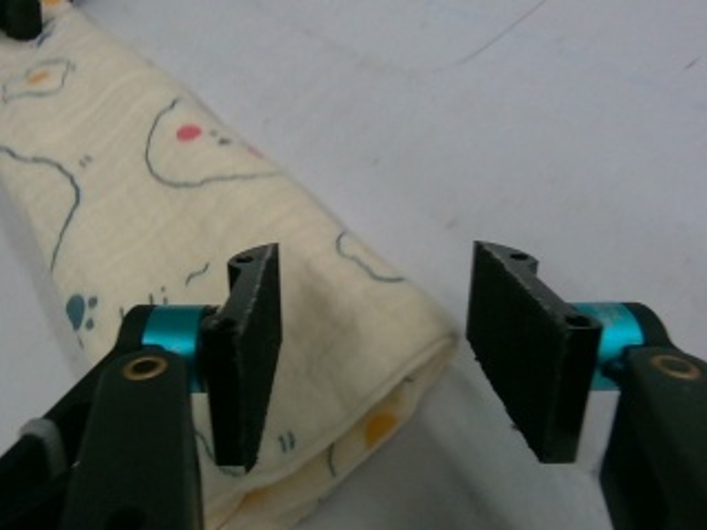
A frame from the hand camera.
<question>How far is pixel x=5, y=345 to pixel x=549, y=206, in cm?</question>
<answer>~17.0 centimetres</answer>
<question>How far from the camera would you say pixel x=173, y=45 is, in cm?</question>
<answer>~21.4 centimetres</answer>
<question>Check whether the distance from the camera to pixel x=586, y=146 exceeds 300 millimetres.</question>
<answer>no</answer>
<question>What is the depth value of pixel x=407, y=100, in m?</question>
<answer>~0.163 metres</answer>
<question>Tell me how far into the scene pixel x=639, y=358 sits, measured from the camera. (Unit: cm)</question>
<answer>~6.8 centimetres</answer>
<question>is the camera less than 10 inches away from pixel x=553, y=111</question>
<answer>yes</answer>
